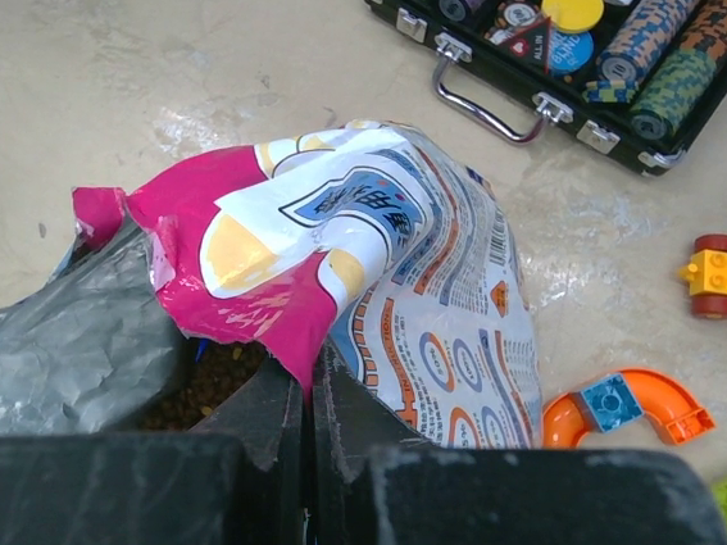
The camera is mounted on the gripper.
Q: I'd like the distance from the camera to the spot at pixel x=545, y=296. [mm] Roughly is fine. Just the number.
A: 454
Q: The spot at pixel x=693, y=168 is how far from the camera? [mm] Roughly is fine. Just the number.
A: 483
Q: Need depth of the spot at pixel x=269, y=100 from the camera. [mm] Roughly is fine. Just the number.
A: 495
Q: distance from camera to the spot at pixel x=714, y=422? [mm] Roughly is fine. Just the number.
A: 433
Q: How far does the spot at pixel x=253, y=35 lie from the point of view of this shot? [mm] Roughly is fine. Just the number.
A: 512
